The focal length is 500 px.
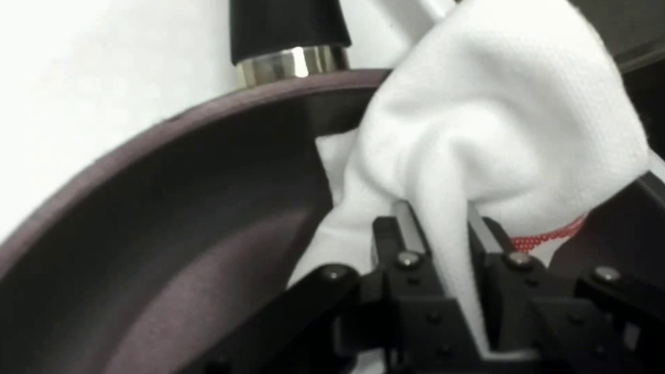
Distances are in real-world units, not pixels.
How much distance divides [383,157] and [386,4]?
0.101 meters

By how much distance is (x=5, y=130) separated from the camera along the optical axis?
7.85 inches

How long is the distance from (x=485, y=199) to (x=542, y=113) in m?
0.033

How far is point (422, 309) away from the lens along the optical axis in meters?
0.101

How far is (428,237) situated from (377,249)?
19 millimetres

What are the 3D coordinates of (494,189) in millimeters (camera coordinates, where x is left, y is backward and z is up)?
(-53, -165, -1)

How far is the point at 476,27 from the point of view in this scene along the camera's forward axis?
15.2 cm

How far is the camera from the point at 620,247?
0.707 ft

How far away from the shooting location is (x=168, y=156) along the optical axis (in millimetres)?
165

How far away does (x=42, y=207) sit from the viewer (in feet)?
0.490

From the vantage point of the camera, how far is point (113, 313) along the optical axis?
19.3cm

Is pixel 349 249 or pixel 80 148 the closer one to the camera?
pixel 349 249

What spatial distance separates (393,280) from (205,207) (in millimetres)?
102

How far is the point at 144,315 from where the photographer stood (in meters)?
0.200

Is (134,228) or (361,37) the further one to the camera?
(361,37)

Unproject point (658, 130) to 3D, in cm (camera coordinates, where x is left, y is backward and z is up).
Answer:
(-27.8, -42.7, 4.8)

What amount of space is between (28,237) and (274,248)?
0.091 metres

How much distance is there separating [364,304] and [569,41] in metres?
0.098

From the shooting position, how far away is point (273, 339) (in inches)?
3.83

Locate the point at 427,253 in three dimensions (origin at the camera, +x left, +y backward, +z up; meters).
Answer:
(-0.027, -0.142, -0.019)

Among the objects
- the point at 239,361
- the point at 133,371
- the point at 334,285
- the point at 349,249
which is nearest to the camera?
the point at 239,361

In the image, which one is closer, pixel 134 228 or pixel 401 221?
pixel 401 221

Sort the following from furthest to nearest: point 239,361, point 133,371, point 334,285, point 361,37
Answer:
point 361,37 > point 133,371 > point 334,285 > point 239,361
